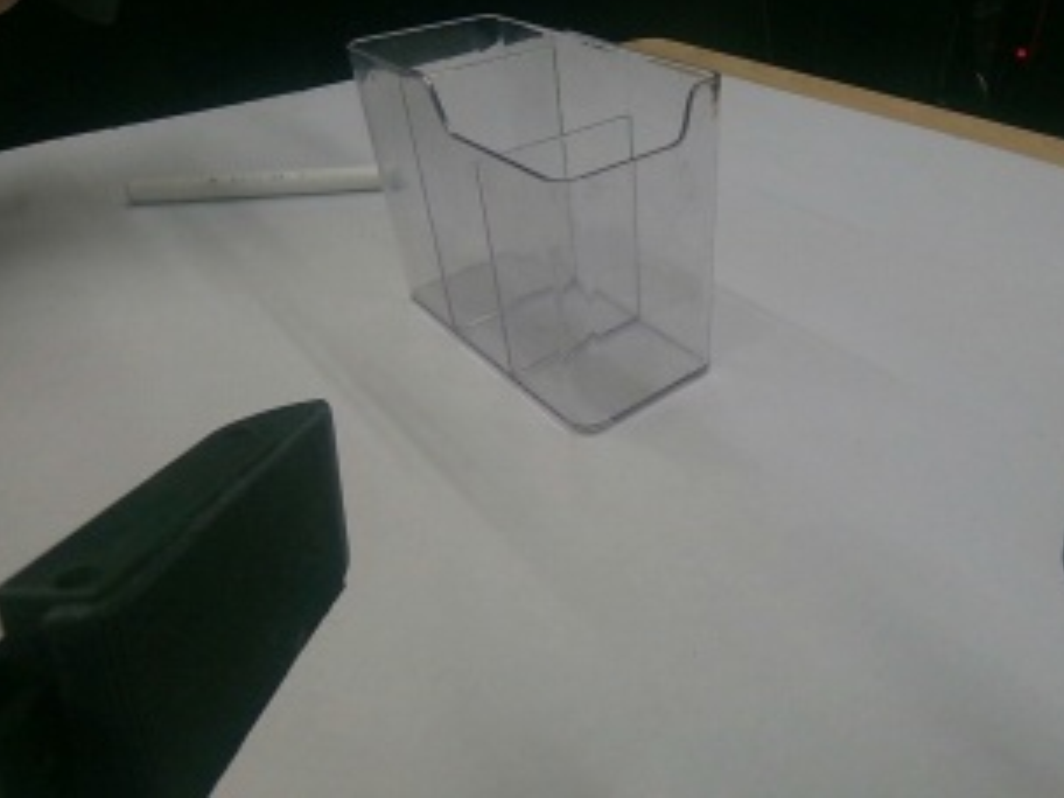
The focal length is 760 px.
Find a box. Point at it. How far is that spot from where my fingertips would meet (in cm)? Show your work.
Where the fingertips would meet: at (682, 421), depth ≈ 11.2 cm
Box: at (558, 215), depth ≈ 20.0 cm
Ahead = object depth − fingertip depth = 20.0 − 11.2 = 8.8 cm
Right of the fingertips ≈ -2.5 cm
Down from the fingertips ≈ -4.9 cm
Total distance = √(ahead² + right² + down²) = √(8.8² + (-2.5)² + (-4.9)²) = 10.4 cm
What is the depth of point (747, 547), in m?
0.208
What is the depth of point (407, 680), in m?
0.178
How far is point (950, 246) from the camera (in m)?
0.347
